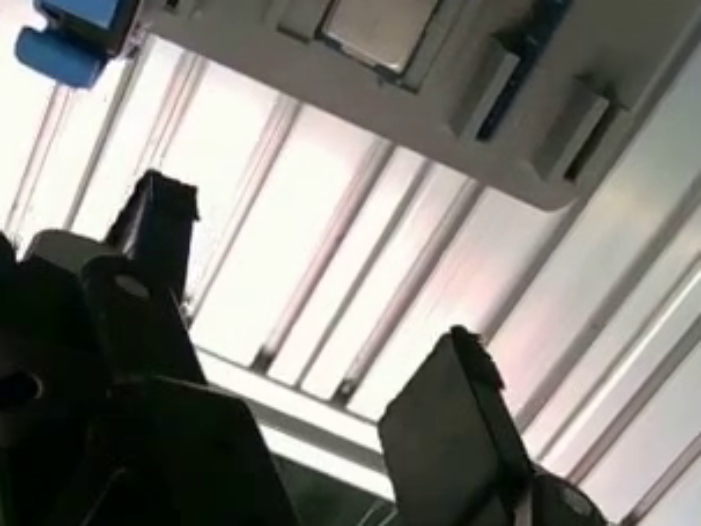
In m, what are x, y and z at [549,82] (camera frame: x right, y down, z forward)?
(0.071, -0.065, 0.351)

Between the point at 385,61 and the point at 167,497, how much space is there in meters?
0.28

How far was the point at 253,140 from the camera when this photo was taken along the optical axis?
1.193 feet

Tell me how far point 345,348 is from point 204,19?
0.15 m

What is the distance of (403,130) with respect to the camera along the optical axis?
0.36 meters

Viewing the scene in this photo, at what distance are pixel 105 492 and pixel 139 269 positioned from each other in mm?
35

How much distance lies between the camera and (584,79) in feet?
1.16

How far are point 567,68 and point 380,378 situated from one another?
0.15 metres

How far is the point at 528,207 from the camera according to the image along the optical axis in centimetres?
38.3

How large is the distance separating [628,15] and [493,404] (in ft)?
0.81

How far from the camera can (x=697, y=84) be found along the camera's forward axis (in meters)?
0.36

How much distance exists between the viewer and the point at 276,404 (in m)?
0.41

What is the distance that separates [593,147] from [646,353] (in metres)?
0.12

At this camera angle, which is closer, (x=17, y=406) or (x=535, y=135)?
(x=17, y=406)

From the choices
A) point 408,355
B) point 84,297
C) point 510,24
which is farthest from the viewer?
point 408,355

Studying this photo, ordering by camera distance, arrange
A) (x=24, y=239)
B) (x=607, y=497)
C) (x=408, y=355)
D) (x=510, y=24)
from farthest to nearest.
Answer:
(x=607, y=497), (x=408, y=355), (x=24, y=239), (x=510, y=24)

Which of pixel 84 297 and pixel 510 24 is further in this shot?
pixel 510 24

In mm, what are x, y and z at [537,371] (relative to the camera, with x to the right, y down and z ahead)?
(82, 49, 416)

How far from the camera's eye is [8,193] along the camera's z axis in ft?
1.20

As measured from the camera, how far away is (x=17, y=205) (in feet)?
1.21

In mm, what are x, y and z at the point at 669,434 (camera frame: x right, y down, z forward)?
(146, 80, 433)

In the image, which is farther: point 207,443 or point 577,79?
point 577,79

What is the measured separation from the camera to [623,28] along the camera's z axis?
34.6cm
